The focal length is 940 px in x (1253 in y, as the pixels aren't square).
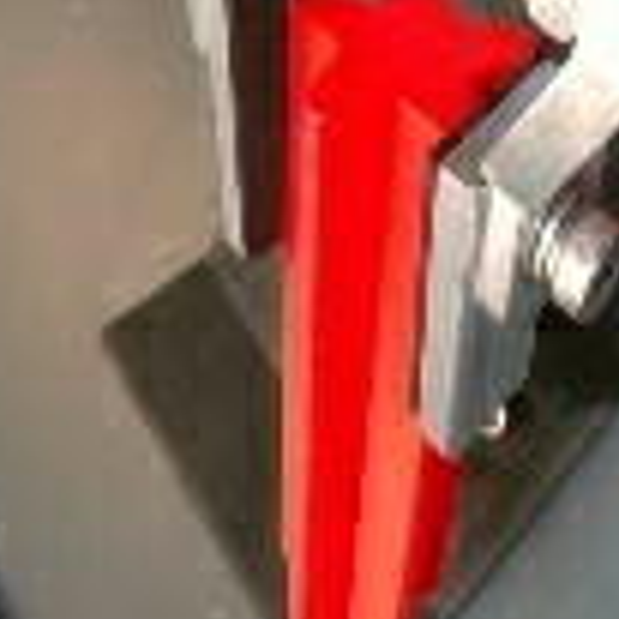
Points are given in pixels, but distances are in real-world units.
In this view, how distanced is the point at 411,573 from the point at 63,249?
22.0 cm

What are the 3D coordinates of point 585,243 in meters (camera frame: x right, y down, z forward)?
(0.030, -0.005, 0.103)

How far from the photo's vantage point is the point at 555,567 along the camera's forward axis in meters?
0.257

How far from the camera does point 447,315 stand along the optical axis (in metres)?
0.117

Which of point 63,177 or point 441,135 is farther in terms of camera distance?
point 63,177

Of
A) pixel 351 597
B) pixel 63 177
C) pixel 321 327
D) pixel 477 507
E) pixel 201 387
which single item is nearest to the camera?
pixel 321 327

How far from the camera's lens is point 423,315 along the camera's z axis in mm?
125

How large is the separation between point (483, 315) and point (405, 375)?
3.2cm

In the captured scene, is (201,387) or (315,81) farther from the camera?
(201,387)

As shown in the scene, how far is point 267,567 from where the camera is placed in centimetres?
26.8

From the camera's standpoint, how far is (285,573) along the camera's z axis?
26.8 cm

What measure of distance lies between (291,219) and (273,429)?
0.144 meters

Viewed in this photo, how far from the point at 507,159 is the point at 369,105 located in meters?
0.030

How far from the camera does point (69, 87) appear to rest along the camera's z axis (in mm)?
353

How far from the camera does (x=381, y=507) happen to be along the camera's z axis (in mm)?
166

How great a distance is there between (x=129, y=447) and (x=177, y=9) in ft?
0.376

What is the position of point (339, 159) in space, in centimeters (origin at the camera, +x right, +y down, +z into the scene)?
(0.4, -1.5, 13.3)

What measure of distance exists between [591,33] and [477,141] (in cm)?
1.6

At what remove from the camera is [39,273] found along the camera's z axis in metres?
0.361

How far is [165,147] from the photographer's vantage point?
33.0 centimetres

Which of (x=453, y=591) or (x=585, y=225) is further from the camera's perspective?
(x=453, y=591)

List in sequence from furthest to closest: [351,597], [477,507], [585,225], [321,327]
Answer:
[477,507]
[351,597]
[321,327]
[585,225]

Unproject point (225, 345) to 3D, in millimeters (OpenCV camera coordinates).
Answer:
(-26, 9, 299)
